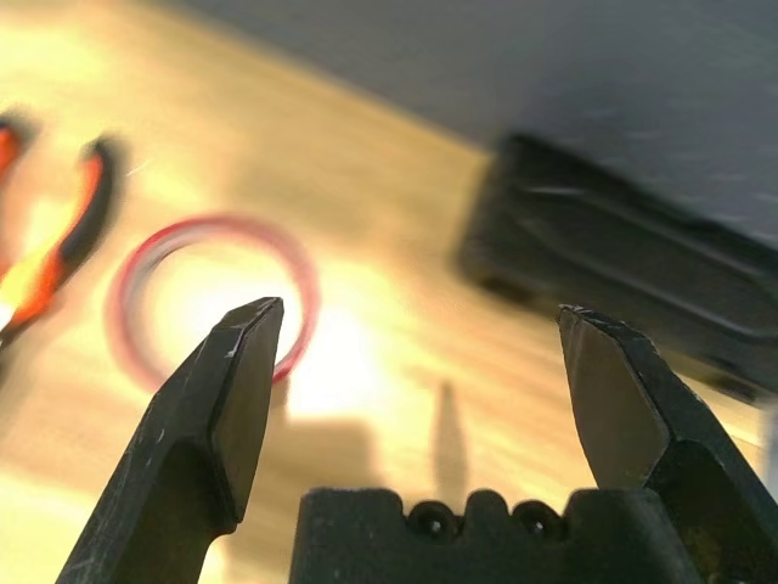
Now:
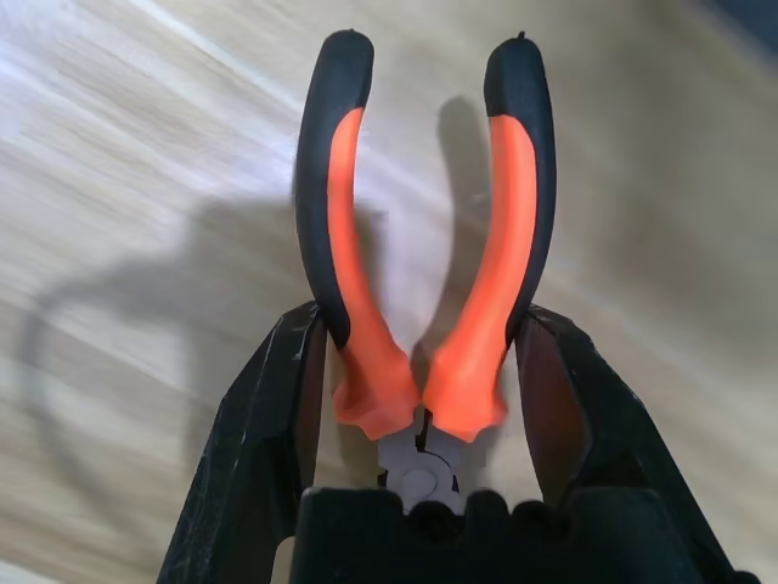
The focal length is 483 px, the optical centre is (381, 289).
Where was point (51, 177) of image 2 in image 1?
out of view
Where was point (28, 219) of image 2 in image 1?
out of view
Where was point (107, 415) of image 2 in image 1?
out of view
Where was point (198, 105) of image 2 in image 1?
out of view
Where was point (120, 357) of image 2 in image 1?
out of view
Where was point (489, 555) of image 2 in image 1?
on the gripper
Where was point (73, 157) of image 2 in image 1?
out of view
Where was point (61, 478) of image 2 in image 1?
out of view
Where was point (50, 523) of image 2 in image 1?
out of view
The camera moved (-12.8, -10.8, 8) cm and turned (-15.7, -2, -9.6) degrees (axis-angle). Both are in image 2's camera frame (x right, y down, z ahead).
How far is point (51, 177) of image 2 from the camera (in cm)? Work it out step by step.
In image 1: out of view, so can't triangulate
Depth ≈ 11.9 cm
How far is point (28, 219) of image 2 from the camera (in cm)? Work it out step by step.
In image 1: out of view, so can't triangulate
Depth ≈ 11.8 cm
